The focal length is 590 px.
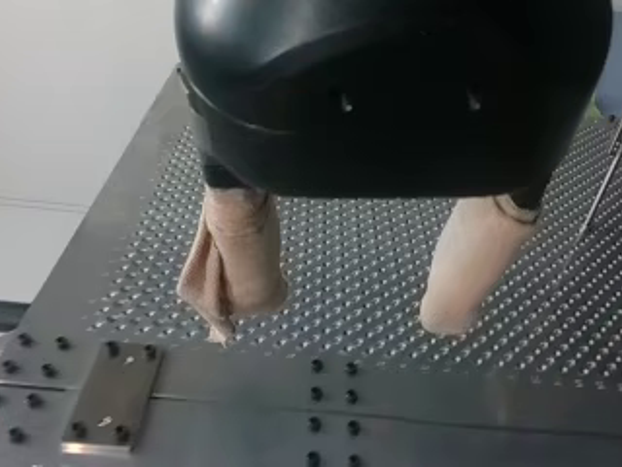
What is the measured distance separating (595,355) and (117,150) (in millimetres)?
1424

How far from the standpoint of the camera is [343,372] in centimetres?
50.2

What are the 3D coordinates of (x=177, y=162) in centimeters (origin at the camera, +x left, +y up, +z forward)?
(17.0, 9.0, 76.3)

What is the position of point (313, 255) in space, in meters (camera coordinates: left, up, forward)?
(-0.003, -0.024, 0.634)

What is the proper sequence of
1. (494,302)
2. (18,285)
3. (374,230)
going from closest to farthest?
(494,302), (374,230), (18,285)

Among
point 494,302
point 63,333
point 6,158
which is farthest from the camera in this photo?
point 6,158

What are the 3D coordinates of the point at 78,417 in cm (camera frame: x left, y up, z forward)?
(16.9, -13.4, 43.2)

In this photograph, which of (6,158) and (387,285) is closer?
(387,285)

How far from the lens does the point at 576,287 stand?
0.64m

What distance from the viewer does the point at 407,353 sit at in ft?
1.74

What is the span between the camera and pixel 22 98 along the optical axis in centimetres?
160.6

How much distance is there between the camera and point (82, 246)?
603mm

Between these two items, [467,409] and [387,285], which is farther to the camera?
[387,285]

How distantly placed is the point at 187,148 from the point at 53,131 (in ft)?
3.38

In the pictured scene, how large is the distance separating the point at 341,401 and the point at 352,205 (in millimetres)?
306

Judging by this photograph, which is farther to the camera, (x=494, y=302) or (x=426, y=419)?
(x=494, y=302)

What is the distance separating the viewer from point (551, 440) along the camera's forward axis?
1.528 ft

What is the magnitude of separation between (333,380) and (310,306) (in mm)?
93

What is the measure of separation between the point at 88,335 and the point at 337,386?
0.707 feet

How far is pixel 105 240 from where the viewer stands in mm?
615

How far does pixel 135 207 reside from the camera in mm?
670

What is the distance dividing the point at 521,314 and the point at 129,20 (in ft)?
4.05

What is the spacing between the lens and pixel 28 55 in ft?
5.03
